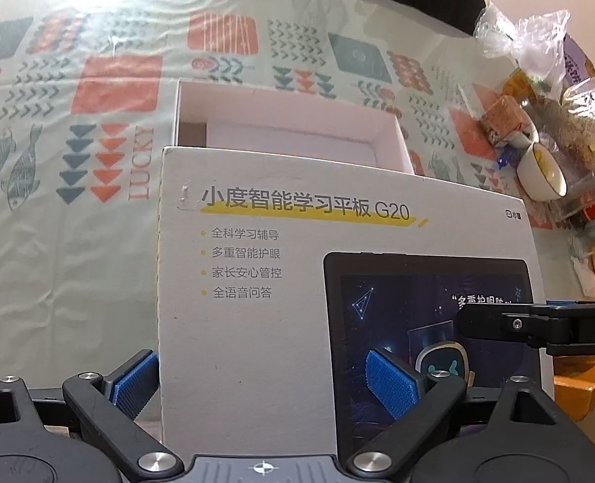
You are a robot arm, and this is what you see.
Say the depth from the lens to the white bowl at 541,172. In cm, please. 53.3 centimeters
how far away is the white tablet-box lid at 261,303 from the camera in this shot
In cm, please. 13.8 centimeters
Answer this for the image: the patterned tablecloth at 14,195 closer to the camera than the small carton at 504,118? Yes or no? Yes
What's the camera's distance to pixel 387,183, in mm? 178 millimeters
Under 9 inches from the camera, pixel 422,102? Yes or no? No
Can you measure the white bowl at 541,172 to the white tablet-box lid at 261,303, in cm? 61.0 centimeters
